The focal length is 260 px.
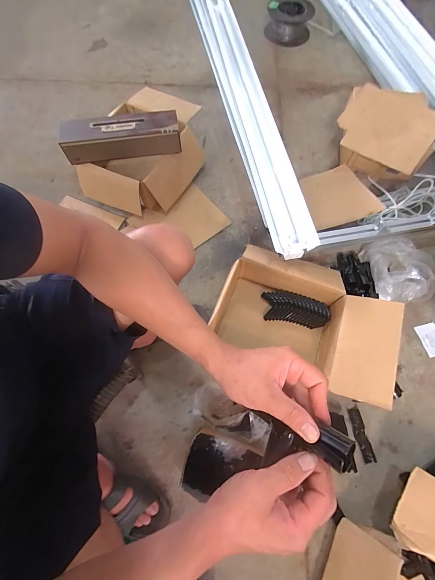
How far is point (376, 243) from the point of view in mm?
899

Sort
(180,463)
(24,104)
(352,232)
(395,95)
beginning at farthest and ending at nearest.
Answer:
(24,104) → (395,95) → (352,232) → (180,463)

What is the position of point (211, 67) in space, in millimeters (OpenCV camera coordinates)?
(-31, -1100, 1306)

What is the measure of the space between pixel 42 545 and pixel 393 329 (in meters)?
0.77

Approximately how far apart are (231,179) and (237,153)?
0.12 meters

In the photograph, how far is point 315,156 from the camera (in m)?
1.08

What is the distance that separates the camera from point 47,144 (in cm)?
119.9

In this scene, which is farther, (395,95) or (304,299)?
(395,95)

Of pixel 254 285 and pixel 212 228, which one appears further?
pixel 212 228

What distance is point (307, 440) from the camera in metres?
0.27

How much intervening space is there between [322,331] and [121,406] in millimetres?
629

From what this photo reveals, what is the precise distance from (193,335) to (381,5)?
6.165 feet

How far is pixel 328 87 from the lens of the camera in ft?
4.22

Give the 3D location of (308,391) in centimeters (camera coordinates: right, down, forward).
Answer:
(10.5, 11.8, 30.6)

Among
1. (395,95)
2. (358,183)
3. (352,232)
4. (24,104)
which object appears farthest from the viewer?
(24,104)

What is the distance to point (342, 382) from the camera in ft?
2.09

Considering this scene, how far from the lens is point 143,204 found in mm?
1001

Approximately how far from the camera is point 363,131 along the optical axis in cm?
101.0

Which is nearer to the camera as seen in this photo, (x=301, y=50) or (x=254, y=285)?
(x=254, y=285)

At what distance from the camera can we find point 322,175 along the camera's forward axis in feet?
3.32

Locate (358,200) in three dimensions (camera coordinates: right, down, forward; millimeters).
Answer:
(463, -293, 866)

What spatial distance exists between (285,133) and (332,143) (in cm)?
20.3

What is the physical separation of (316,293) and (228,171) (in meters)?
0.65
